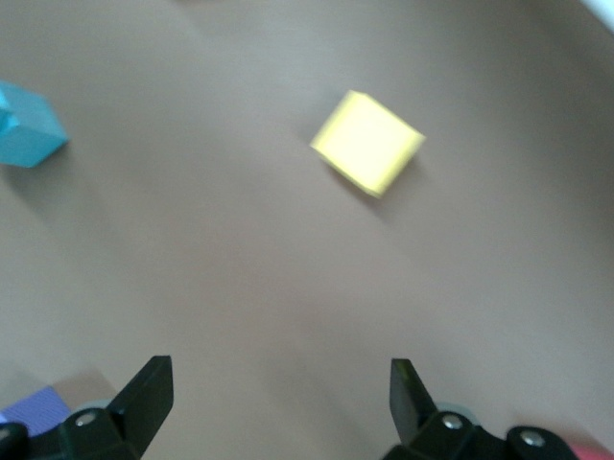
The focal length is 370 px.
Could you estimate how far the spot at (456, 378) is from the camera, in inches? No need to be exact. 14
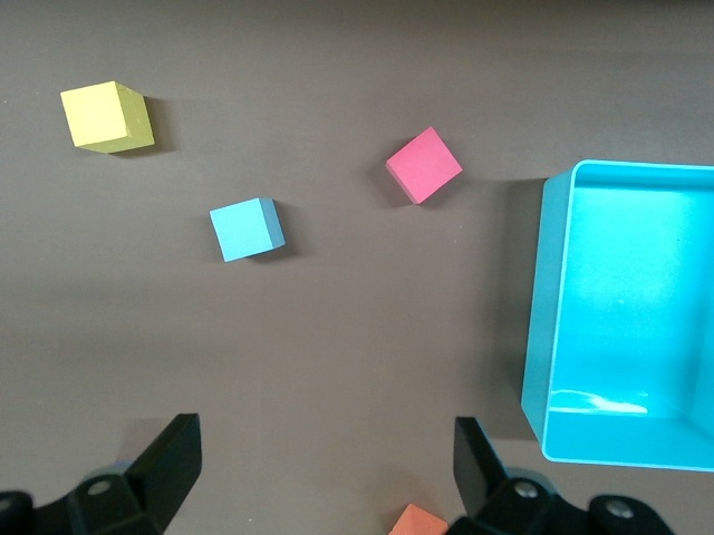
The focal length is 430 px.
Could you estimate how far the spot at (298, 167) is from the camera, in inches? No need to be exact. 21
